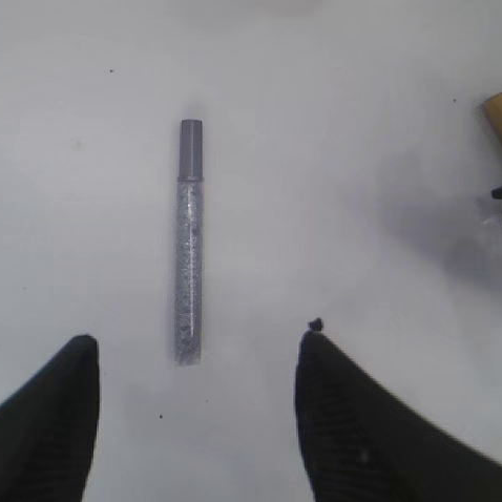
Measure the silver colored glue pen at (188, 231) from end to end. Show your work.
Actual span ≈ 12.9 cm
Edge pixels: (187, 365), (190, 120)
Apparent span = √((190 − 187)² + (365 − 120)²) = 245 px
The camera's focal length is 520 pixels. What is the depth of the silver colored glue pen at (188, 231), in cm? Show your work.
Distance = focal length × actual span / apparent span = 520 × 12.9 / 245 = 27.4 cm
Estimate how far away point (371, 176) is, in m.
0.288
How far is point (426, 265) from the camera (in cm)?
29.2
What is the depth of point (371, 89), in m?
0.287
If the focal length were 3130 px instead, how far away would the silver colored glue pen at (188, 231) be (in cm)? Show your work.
Distance = focal length × actual span / apparent span = 3130 × 12.9 / 245 = 164.8 cm
